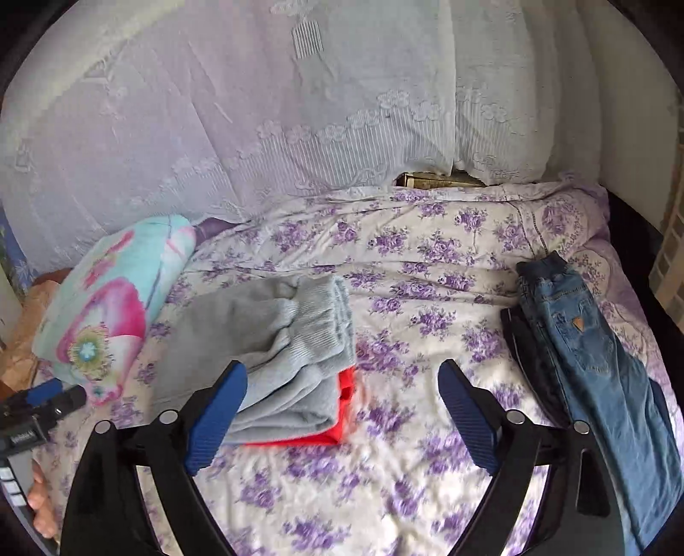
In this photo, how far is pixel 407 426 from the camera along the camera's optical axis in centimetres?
26.9

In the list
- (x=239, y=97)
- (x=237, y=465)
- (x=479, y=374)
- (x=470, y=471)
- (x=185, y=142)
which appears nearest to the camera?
(x=470, y=471)

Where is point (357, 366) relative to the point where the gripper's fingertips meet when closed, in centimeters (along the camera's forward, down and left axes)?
(21.0, 6.2, -1.8)

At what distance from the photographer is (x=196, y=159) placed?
0.444 metres

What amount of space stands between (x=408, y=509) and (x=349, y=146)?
1.734 feet

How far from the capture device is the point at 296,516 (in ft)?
0.656

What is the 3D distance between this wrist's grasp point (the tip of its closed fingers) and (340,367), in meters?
0.104

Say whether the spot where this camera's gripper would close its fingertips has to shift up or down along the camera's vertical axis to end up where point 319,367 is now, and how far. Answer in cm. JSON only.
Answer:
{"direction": "down", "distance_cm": 3.0}

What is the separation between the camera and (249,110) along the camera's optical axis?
0.382 m

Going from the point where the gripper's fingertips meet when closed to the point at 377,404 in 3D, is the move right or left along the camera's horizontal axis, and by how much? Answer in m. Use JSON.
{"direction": "right", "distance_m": 0.040}

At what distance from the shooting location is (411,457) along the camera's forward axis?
0.796 ft

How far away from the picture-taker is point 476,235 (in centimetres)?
41.6

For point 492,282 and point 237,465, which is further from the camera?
point 492,282

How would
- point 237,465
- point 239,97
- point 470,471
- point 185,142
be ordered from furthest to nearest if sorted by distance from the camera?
1. point 185,142
2. point 239,97
3. point 237,465
4. point 470,471

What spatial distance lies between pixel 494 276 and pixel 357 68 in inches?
16.63

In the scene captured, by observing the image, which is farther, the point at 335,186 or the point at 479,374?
the point at 335,186

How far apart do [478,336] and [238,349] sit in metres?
0.318

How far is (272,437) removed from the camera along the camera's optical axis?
0.244 m

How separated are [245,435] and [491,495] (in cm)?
27.4

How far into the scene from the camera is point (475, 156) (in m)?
0.407

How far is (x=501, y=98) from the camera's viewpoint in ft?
1.041

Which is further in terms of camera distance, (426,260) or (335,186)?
(335,186)

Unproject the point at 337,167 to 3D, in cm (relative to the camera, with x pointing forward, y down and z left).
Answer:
(44.2, -22.7, 0.9)

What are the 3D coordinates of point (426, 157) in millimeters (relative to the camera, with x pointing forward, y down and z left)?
(420, -246, -152)

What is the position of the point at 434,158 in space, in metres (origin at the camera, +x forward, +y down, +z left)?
(0.423, -0.247, -0.170)

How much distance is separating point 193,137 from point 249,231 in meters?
0.245

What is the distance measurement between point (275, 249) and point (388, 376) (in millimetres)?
311
